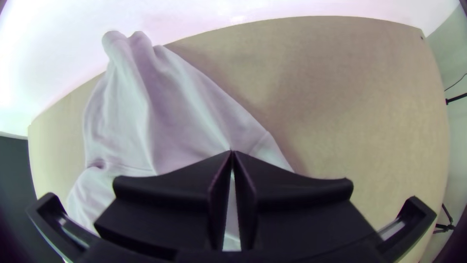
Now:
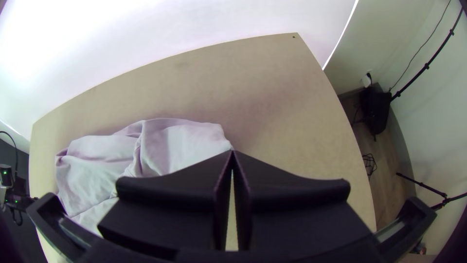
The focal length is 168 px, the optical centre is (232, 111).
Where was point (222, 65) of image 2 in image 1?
[347, 79]
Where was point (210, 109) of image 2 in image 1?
hidden
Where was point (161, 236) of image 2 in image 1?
on the gripper
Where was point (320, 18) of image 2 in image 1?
[431, 12]
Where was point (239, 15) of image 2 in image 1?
out of view
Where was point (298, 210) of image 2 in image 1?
on the gripper
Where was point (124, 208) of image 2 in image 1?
on the gripper
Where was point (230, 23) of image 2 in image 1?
out of view
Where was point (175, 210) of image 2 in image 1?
on the gripper
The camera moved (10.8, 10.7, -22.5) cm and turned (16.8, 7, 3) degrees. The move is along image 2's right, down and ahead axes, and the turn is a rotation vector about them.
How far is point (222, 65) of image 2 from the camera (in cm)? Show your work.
Same point in image 1: (347, 79)
Lens distortion: too large to triangulate
Depth by eye ≈ 36.0 cm
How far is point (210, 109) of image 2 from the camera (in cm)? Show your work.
Same point in image 1: hidden, so can't triangulate
Depth by eye ≈ 31.5 cm
